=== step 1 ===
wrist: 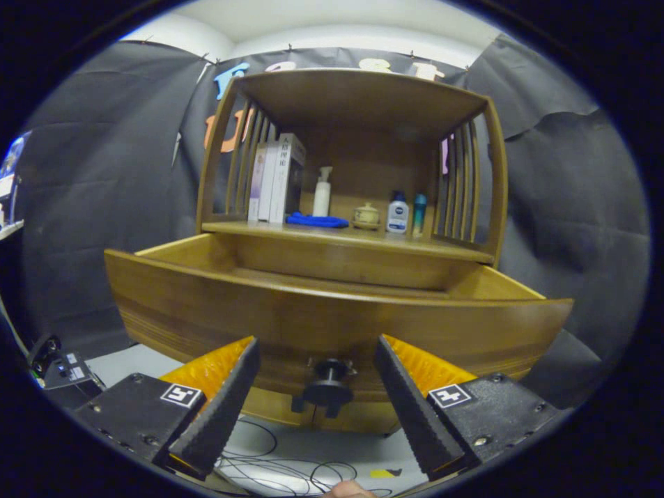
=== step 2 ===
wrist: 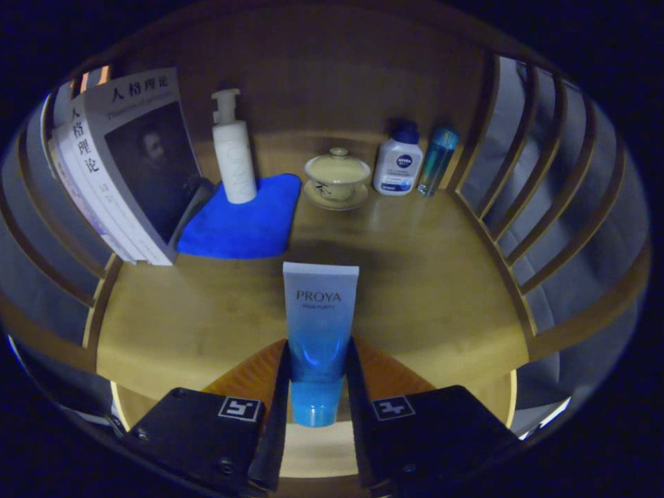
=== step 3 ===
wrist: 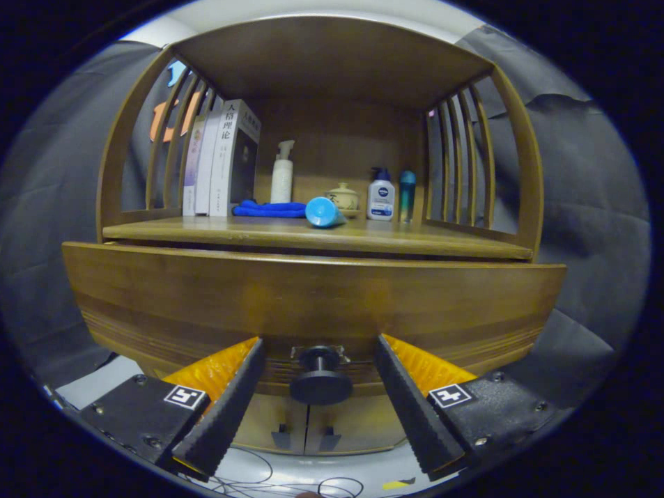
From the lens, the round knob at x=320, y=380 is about 10.4 centimeters away.
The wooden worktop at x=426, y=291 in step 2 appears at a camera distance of 21.6 centimeters.
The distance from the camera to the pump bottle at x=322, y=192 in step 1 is 61.6 centimeters.
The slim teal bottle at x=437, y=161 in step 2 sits 28.1 centimeters from the camera.
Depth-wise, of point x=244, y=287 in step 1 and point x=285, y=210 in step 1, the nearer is point x=244, y=287 in step 1.
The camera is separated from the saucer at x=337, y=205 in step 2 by 27.3 centimeters.
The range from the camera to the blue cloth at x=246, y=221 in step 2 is 24.0 centimeters.
